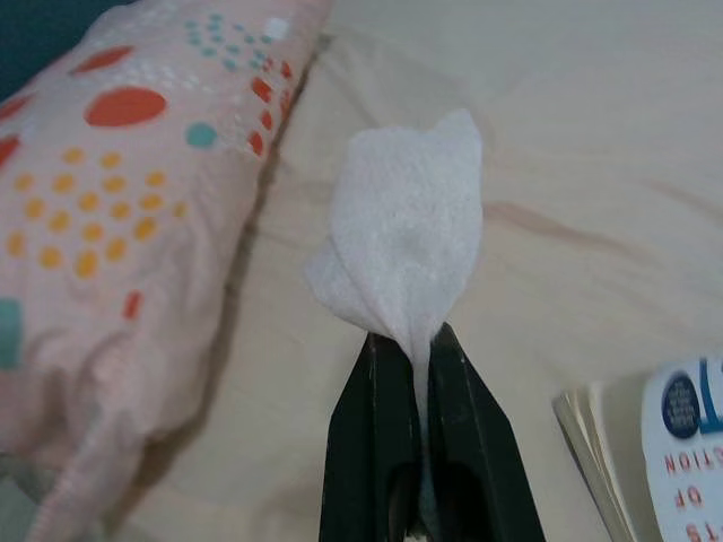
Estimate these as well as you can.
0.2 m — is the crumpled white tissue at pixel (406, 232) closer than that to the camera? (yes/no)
yes
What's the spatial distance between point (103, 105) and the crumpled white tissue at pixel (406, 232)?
0.375 m
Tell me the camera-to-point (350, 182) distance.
0.106 m
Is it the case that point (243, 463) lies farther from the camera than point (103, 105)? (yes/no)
no
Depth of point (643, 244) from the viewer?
0.379 m
